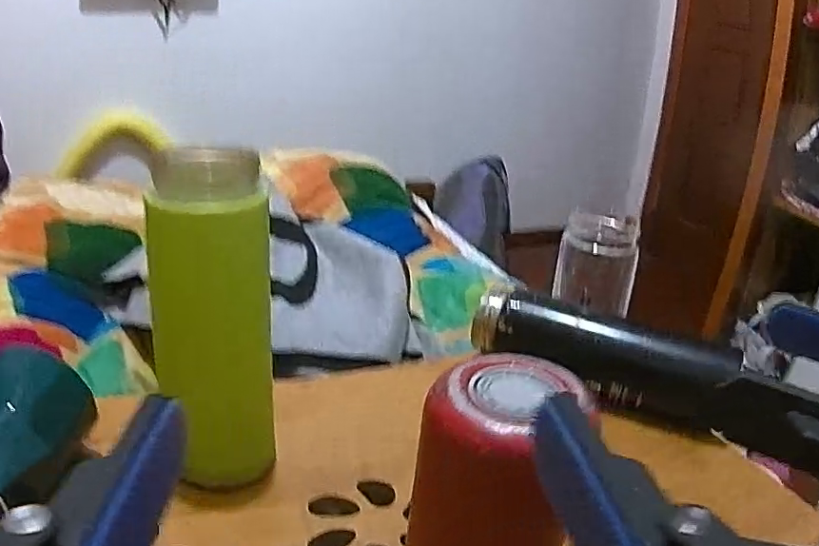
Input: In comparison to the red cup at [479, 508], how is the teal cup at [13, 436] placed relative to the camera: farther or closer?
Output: Farther
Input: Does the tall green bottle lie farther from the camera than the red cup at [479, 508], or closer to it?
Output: Farther
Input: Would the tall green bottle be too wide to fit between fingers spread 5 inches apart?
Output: No
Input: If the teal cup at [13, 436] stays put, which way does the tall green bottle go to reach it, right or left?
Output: Left
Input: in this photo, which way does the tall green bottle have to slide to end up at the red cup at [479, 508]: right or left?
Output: Right
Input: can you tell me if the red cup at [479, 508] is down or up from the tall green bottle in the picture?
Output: Down
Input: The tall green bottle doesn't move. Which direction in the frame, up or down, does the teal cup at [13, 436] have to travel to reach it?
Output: Up
